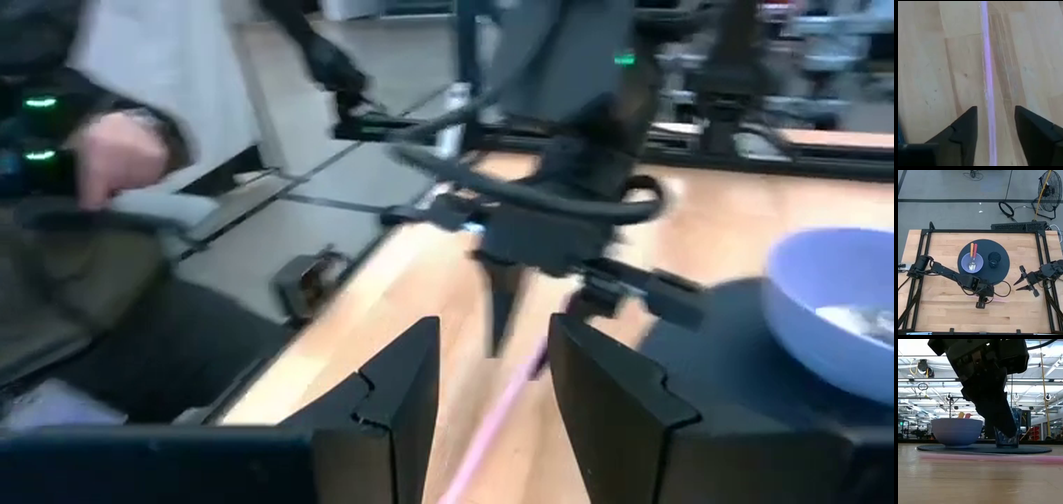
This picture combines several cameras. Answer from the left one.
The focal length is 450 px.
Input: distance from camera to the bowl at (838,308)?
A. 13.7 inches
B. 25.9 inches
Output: A.
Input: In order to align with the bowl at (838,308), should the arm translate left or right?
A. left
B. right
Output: B.
